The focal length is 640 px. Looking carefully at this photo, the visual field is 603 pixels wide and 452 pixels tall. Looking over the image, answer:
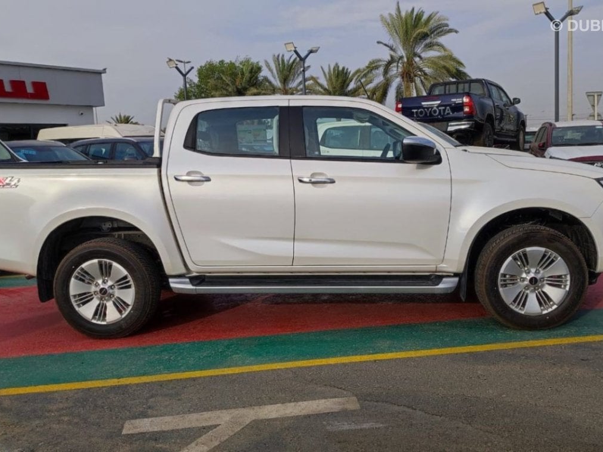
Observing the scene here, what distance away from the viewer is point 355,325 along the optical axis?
5.54 m

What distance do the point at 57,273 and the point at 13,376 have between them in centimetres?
89

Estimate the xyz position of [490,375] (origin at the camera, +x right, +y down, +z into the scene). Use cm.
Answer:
(127, 101, 426)

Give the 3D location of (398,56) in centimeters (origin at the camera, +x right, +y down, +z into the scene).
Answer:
(441, -768, 2886)

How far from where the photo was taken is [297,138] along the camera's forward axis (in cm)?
523

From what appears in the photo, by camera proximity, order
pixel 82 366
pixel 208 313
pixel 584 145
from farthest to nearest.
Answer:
pixel 584 145, pixel 208 313, pixel 82 366

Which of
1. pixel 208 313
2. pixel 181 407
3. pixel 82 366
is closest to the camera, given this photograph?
pixel 181 407

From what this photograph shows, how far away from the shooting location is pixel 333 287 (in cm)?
506

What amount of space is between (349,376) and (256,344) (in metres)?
1.05

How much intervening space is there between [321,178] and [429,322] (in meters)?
1.62

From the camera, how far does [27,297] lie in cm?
709

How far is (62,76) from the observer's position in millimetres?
32443

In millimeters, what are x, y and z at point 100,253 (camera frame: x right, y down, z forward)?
(-1625, 224, 5216)

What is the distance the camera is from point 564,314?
16.6ft

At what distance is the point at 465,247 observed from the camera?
501cm

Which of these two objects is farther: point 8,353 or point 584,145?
point 584,145

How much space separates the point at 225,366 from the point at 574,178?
10.1ft

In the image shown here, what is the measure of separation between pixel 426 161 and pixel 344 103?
87cm

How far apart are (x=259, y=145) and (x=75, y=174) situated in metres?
1.50

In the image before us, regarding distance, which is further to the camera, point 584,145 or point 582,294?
point 584,145

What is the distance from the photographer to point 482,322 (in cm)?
549

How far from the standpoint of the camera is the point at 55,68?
31.8 metres

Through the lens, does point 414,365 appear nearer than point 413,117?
Yes
